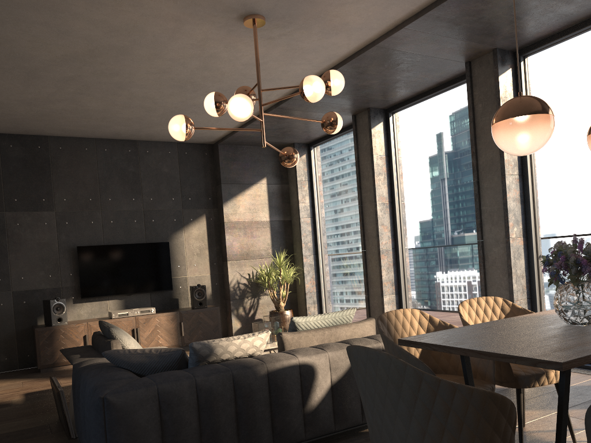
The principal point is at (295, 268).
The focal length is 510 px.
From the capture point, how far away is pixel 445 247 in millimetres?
5941

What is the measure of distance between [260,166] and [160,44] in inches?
155

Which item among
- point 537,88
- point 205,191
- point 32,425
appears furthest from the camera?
point 205,191

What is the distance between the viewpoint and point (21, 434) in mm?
3837

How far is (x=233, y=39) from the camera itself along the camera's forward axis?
4325 mm

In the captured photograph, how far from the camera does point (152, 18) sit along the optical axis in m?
3.86

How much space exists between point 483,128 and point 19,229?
5739 millimetres

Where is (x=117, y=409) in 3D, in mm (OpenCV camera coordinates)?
(-862, 683, 2467)

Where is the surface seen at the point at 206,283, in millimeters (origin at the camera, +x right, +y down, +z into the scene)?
(-1379, 237, 7885)

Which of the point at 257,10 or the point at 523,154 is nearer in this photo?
the point at 523,154

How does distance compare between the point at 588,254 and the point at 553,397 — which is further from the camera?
the point at 553,397

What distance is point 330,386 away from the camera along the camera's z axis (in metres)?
3.10

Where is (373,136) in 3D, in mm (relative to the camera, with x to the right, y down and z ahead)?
(988, -1671, 6486)

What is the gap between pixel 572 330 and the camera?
7.08ft

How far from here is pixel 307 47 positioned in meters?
4.61

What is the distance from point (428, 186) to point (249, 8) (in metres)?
3.14

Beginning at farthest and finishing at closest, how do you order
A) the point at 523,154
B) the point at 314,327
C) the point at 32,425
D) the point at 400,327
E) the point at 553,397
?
the point at 32,425 → the point at 553,397 → the point at 314,327 → the point at 400,327 → the point at 523,154

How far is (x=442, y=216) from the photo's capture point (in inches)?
234

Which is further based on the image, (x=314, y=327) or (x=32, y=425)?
(x=32, y=425)

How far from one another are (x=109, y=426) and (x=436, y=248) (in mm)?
4543

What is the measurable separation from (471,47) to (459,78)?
2.60 feet

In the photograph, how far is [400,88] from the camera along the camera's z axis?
5808mm

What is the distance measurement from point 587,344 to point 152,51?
409 centimetres
